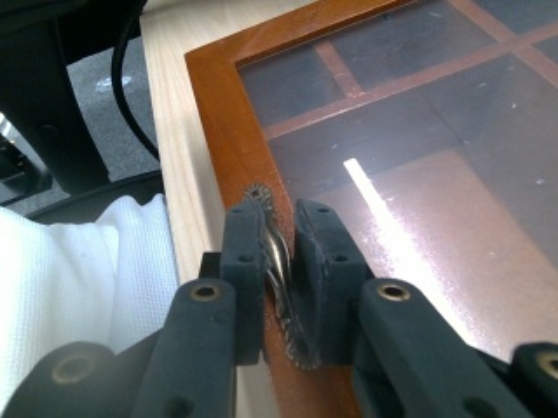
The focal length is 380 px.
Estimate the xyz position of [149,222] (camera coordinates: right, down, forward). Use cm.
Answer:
(-10.1, 1.0, 28.5)

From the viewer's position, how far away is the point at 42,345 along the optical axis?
200mm

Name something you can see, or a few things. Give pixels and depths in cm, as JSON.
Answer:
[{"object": "small metal handle", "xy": [278, 253], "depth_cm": 10.1}]

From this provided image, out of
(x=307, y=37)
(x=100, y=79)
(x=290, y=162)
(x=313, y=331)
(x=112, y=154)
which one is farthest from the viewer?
(x=100, y=79)

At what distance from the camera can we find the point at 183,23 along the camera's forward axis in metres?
0.327

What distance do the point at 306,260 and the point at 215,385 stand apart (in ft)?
0.147

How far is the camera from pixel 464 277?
14.2 centimetres

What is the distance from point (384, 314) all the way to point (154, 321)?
19.2 centimetres

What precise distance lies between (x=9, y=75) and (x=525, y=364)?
1.388ft

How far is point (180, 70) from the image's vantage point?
290 millimetres

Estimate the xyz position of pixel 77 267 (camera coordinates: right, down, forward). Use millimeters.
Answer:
(-148, 43, 265)

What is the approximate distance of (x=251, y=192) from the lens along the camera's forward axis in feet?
0.430

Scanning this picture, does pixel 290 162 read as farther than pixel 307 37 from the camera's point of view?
No

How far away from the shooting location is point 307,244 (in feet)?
0.294

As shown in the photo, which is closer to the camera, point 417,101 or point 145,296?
point 417,101

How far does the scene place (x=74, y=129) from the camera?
15.97 inches

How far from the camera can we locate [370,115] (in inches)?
7.12

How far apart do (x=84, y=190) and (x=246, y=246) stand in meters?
0.460
